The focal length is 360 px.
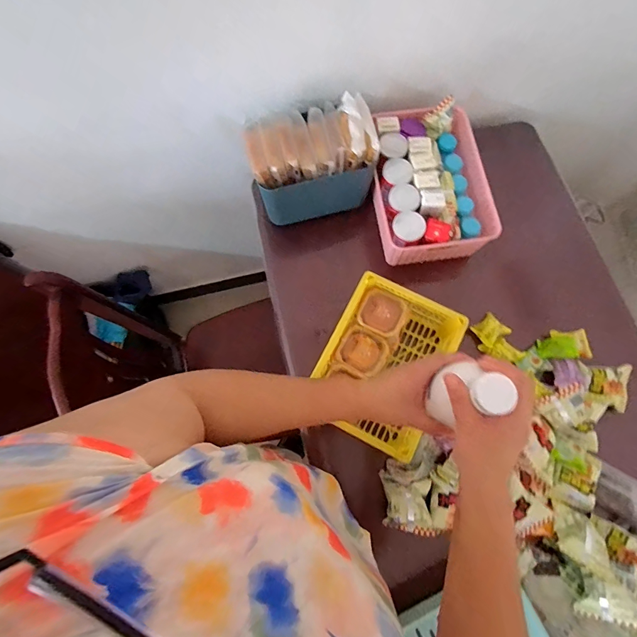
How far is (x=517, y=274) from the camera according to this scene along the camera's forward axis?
3.353ft

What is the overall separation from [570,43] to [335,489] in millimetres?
1478

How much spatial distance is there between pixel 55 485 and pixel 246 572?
13.9 cm

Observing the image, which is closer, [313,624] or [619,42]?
[313,624]

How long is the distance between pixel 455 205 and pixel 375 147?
0.703ft

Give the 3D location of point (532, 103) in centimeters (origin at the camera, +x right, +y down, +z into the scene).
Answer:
(75.9, -76.4, 128.4)

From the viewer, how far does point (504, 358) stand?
751 millimetres

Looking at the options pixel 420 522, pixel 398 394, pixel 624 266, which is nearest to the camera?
pixel 398 394

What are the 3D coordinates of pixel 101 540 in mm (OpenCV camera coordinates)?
(-121, 124, 202)

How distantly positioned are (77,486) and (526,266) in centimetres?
109.7

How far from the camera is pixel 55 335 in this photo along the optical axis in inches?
25.92

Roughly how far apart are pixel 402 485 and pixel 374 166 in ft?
2.063

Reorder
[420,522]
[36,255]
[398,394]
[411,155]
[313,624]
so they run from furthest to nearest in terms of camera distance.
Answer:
[36,255] → [411,155] → [420,522] → [398,394] → [313,624]

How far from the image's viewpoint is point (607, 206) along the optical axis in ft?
4.280

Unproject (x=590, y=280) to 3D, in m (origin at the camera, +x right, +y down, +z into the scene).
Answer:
(0.660, -0.092, 0.879)

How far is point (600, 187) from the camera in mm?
1301

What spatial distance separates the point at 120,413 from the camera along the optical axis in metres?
0.330

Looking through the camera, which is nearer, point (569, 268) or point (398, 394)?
point (398, 394)

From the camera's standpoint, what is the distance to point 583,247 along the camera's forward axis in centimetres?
89.1

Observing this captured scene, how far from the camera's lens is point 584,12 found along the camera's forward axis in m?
1.066

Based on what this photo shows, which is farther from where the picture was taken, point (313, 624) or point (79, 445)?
point (313, 624)

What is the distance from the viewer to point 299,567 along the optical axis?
29.1 cm

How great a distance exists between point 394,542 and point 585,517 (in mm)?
437
